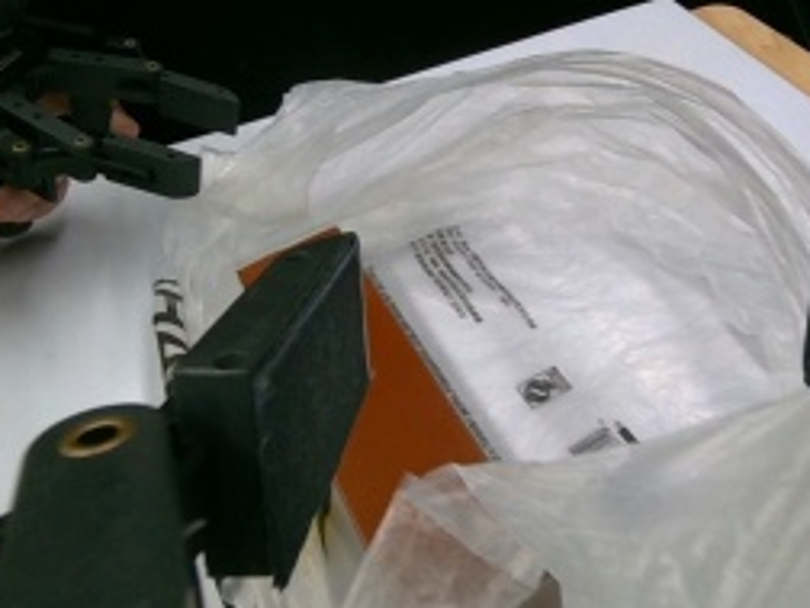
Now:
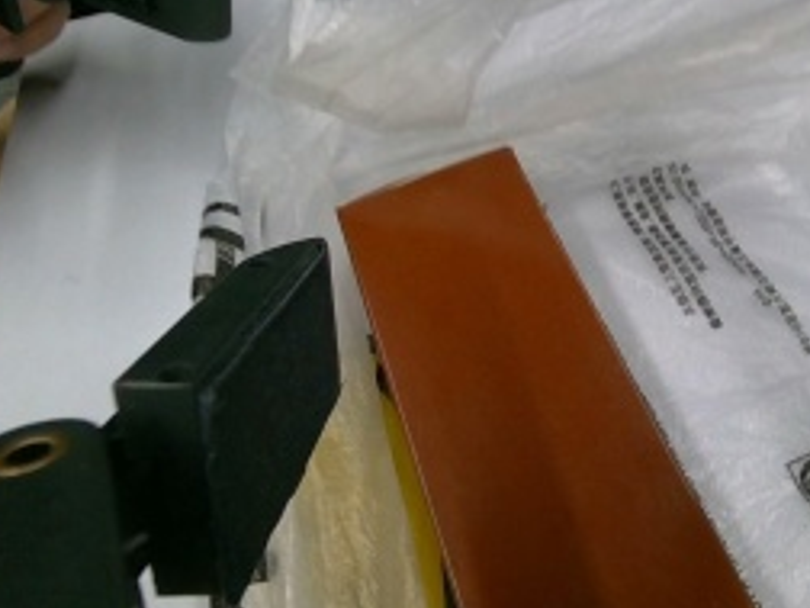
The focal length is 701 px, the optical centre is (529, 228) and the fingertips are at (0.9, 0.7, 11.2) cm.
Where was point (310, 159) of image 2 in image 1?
[217, 247]
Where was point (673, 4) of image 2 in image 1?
[409, 142]
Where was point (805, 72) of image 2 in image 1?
[495, 168]
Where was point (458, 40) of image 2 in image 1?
[297, 170]
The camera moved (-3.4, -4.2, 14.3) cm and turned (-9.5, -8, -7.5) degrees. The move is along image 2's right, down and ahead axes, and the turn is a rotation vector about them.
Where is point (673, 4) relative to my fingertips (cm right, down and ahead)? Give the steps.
Same point in image 1: (409, 142)
Lens distortion: small
Without the rotation = (409, 142) rotated by (9.5, 8, 7.5) degrees = (526, 13)
Shift in x = 526 - 673 = -147 px
Pixels from centre = 526 - 529 = -3 px
Depth = (focal length × move right - pixels from centre × move ahead) / shift = (701 × (-3.4) - (-3) × 14.3) / (-147) = (-2383.4 - (-42.9)) / (-147) = -2340.5 / (-147) = 15.9 cm
Right of the camera = (x - centre x) × depth / focal length = (673 - 529) × 15.9 / 701 = 3.3 cm
Down from the camera = (y - centre y) × depth / focal length = (4 - 228) × 15.9 / 701 = -5.1 cm
Offset = (right, down, depth) - fingertips = (3.3, -5.1, 15.9) - (0.9, 0.7, 11.2) = (2.4, -5.8, 4.7) cm
Between the fingers? no
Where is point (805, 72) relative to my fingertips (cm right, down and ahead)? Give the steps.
Same point in image 1: (495, 168)
Lens distortion: small
Without the rotation = (495, 168) rotated by (9.5, 8, 7.5) degrees = (610, 50)
Shift in x = 610 - 805 = -195 px
Pixels from centre = 610 - 529 = 81 px
Depth = (focal length × move right - pixels from centre × move ahead) / shift = (701 × (-3.4) - 81 × 14.3) / (-195) = (-2383.4 - 1158.3) / (-195) = -3541.7 / (-195) = 18.2 cm
Right of the camera = (x - centre x) × depth / focal length = (805 - 529) × 18.2 / 701 = 7.2 cm
Down from the camera = (y - centre y) × depth / focal length = (72 - 228) × 18.2 / 701 = -4.1 cm
Offset = (right, down, depth) - fingertips = (7.2, -4.1, 18.2) - (0.9, 0.7, 11.2) = (6.3, -4.8, 7.0) cm
Between the fingers? no
